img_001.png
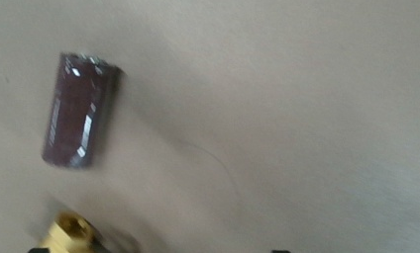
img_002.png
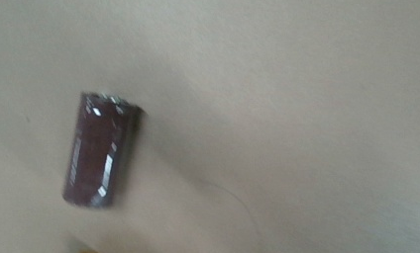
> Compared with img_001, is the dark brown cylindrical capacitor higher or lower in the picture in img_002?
lower
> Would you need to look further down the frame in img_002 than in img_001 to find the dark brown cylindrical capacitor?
yes
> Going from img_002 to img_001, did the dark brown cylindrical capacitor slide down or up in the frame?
up
